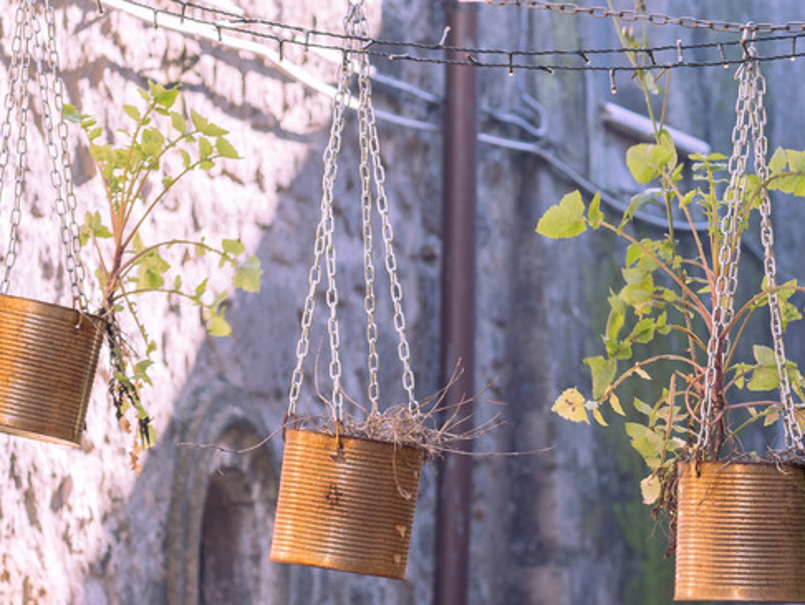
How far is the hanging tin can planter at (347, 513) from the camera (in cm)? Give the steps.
Edge pixels: (278, 494), (415, 514)
Real span ~ 20.1 cm
Span in pixels = sqrt((415 - 278)**2 + (514 - 494)**2) = 138 px
Focal length ~ 3070 px
Distance = focal length * real span / span in pixels = 3070 * 20.1 / 138 = 447.2 cm
